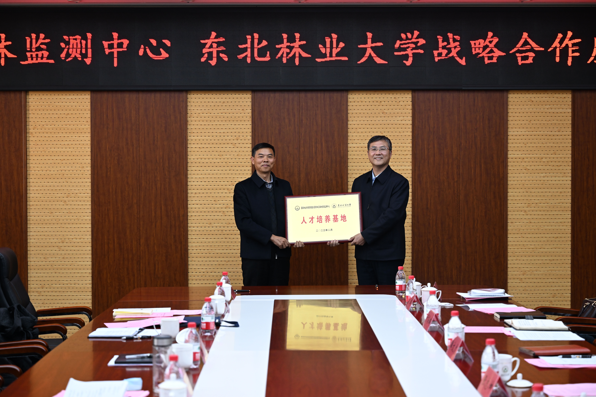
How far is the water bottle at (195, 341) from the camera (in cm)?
456.9
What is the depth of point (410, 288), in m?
6.541
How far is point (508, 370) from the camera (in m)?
4.216
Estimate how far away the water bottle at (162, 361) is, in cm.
404.5
